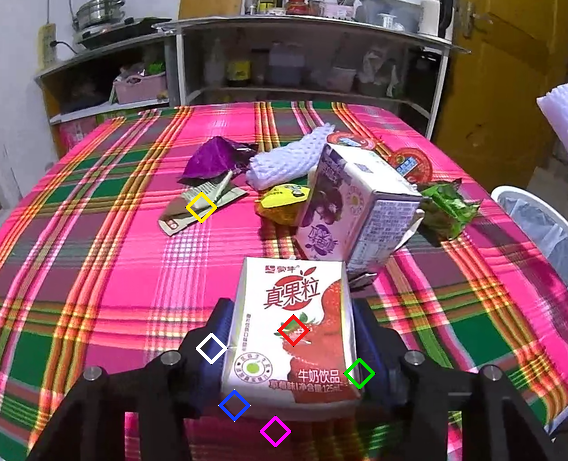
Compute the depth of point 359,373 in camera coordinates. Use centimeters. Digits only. 8.4
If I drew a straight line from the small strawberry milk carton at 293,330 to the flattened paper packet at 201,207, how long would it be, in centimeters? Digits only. 14.7
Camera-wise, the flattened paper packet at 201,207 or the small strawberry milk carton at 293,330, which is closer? small strawberry milk carton
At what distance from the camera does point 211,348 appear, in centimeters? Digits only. 8.3
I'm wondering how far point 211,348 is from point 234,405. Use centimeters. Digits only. 2.4
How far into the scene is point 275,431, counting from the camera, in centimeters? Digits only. 9.9
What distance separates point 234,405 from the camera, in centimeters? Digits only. 8.3
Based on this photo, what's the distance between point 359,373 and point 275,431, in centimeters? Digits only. 5.3
